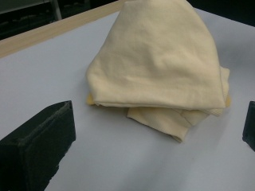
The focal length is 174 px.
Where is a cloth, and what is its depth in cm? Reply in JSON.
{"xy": [162, 67], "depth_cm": 19.2}
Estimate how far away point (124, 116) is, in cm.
23.1
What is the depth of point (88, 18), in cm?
45.9
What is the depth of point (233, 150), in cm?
21.1
